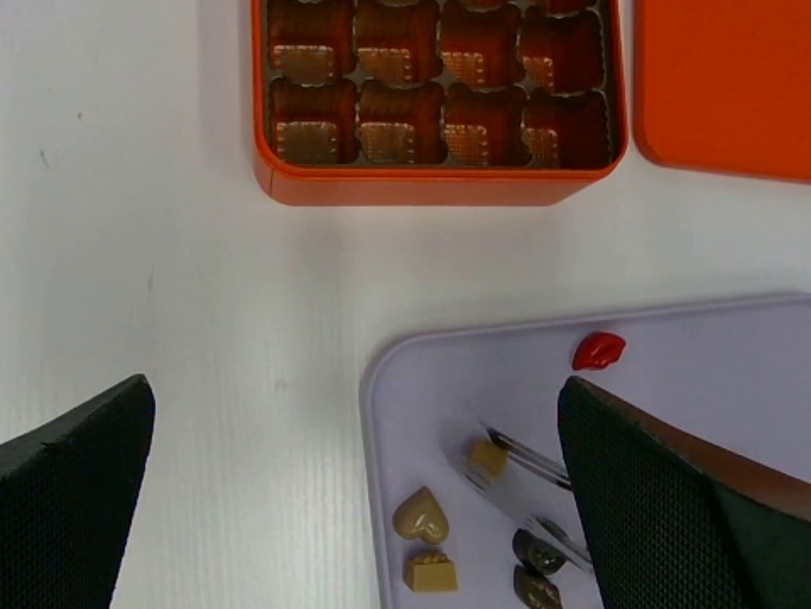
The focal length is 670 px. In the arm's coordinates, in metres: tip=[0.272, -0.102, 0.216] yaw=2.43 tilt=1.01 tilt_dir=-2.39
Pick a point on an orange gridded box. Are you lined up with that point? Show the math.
Orange gridded box: at (438, 60)
Going straight down, the gripper lands at: (292, 398)
Offset right in the image ≈ 0.074 m
Offset up in the image ≈ 0.180 m
Image right, in the arm's axes = (cos(yaw), sin(yaw)) = (cos(2.43), sin(2.43)) = (-0.757, 0.653)
Image up, in the arm's axes = (-sin(yaw), cos(yaw)) = (-0.653, -0.757)
Move = offset right · image right + offset up · image up = 0.074 · (-0.757, 0.653) + 0.180 · (-0.653, -0.757) = (-0.174, -0.088) m
Goal = tip + move = (0.272, -0.102) + (-0.174, -0.088) = (0.098, -0.190) m
Distance to move = √((-0.174)² + (-0.088)²) = 0.195 m
Lined up (within 0.02 m)? 0.195 ≥ 0.02, so no
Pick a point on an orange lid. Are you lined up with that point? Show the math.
Orange lid: at (771, 26)
Going straight down, the gripper lands at: (292, 398)
Offset right in the image ≈ 0.297 m
Offset up in the image ≈ 0.232 m
Image right, in the arm's axes = (cos(yaw), sin(yaw)) = (cos(2.43), sin(2.43)) = (-0.757, 0.653)
Image up, in the arm's axes = (-sin(yaw), cos(yaw)) = (-0.653, -0.757)
Move = offset right · image right + offset up · image up = 0.297 · (-0.757, 0.653) + 0.232 · (-0.653, -0.757) = (-0.376, 0.018) m
Goal = tip + move = (0.272, -0.102) + (-0.376, 0.018) = (-0.104, -0.084) m
Distance to move = √((-0.376)² + 0.018²) = 0.376 m
Lined up (within 0.02 m)? 0.376 ≥ 0.02, so no
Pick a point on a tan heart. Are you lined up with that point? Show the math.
Tan heart: at (419, 516)
Going straight down, the gripper lands at: (292, 398)
Offset right in the image ≈ 0.066 m
Offset up in the image ≈ -0.061 m
Image right, in the arm's axes = (cos(yaw), sin(yaw)) = (cos(2.43), sin(2.43)) = (-0.757, 0.653)
Image up, in the arm's axes = (-sin(yaw), cos(yaw)) = (-0.653, -0.757)
Move = offset right · image right + offset up · image up = 0.066 · (-0.757, 0.653) + (-0.061) · (-0.653, -0.757) = (-0.010, 0.089) m
Goal = tip + move = (0.272, -0.102) + (-0.010, 0.089) = (0.262, -0.013) m
Distance to move = √((-0.010)² + 0.089²) = 0.090 m
Lined up (within 0.02 m)? 0.090 ≥ 0.02, so no
